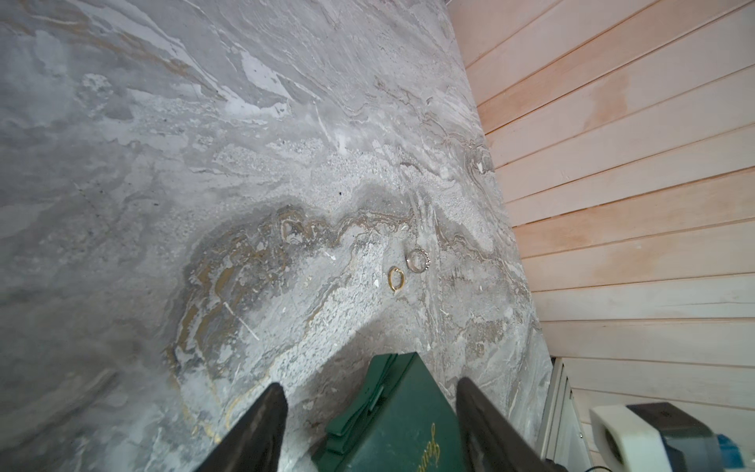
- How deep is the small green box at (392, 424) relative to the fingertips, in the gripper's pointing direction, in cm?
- Approx. 3.0 centimetres.
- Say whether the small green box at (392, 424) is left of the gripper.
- nope
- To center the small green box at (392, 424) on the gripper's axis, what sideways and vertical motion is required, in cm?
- Right by 1.3 centimetres / down by 6.9 centimetres.
